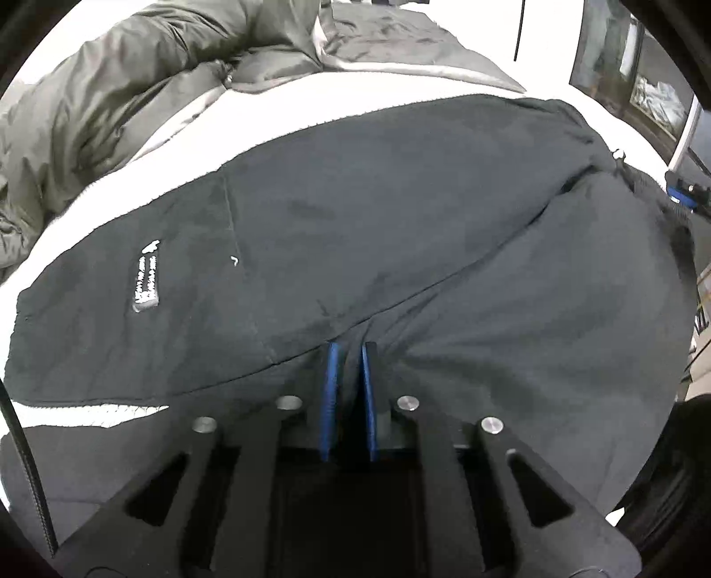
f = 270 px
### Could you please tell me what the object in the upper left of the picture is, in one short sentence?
It is a grey, puffy item that looks like a padded jacket.

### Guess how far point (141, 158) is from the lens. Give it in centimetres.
~35.4 cm

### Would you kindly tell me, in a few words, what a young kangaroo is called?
A joey.

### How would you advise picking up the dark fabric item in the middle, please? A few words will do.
Pinch a fold gently, then lift slowly.

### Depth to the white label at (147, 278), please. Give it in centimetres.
~18.9 cm

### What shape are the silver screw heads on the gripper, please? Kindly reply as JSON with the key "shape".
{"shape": "round"}

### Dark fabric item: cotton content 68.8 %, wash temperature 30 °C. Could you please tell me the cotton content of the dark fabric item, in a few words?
68.8 %

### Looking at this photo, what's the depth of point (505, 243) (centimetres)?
~18.3 cm

